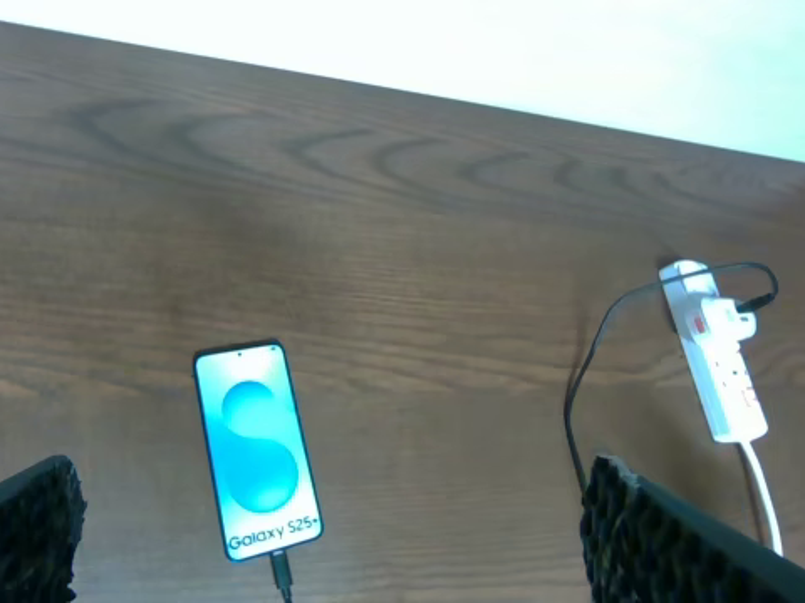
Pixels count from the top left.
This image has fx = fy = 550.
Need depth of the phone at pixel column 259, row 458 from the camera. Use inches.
I'd estimate 16.7 inches.
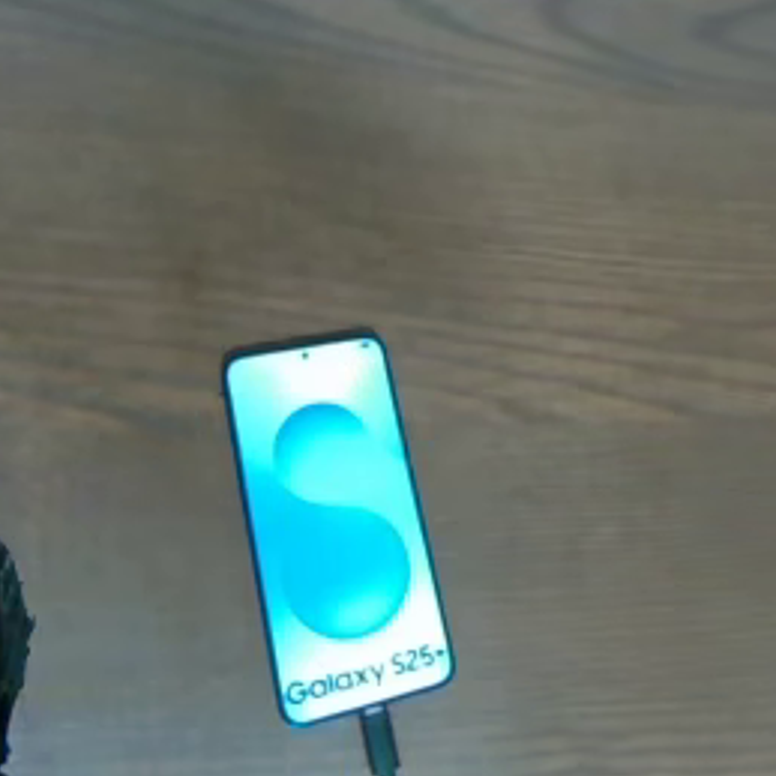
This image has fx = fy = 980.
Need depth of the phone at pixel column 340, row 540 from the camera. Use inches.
I'd estimate 16.7 inches.
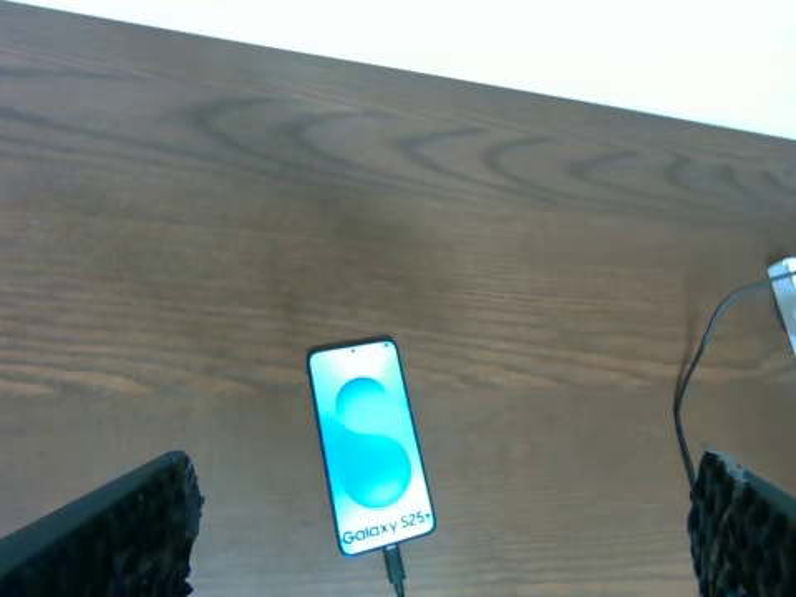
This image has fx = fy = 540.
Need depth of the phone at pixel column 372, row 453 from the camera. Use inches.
I'd estimate 16.7 inches.
